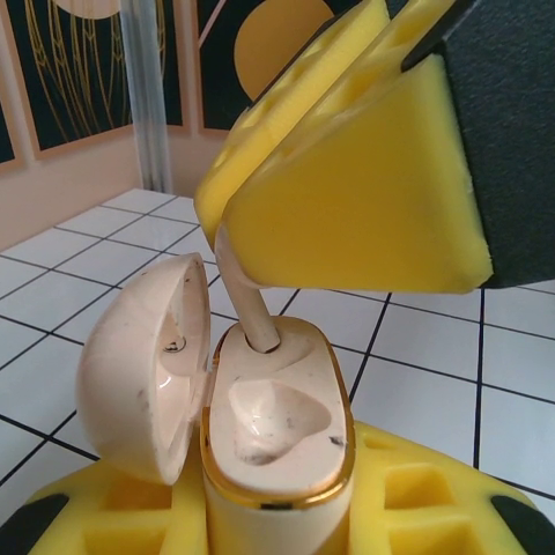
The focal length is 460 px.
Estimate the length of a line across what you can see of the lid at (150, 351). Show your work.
Actual size ≈ 3.6 cm
Edge pixels: (115, 463), (181, 256)
Size in the image = √((181 - 115)² + (463 - 256)²) = 217 px
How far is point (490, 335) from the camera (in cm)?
46.3
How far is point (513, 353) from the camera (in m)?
0.439
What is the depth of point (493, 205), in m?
0.064
